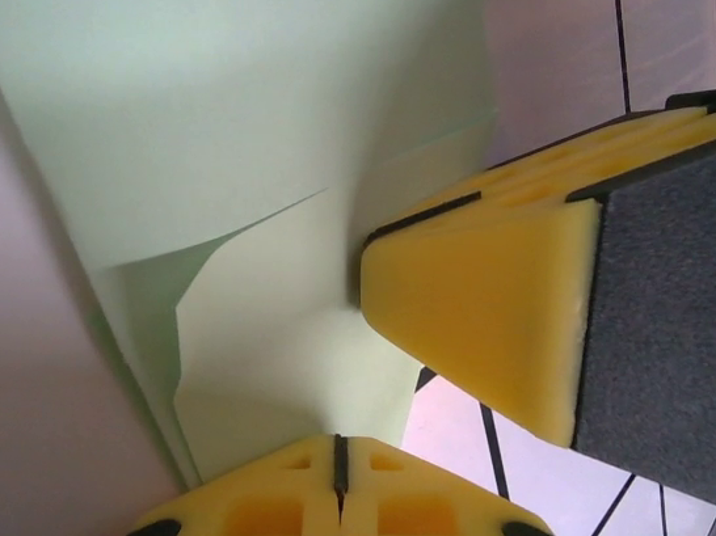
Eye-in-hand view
Is the sheet at column 219, row 114 nearer than 0.2 m to the camera or not?
A) Yes B) No
A) Yes
How far from the camera would you say point column 258, row 323 is?
A) 0.217 m B) 0.135 m C) 0.084 m
C) 0.084 m
distance from camera to point column 522, row 530?
A) 0.043 m B) 0.088 m C) 0.062 m
C) 0.062 m
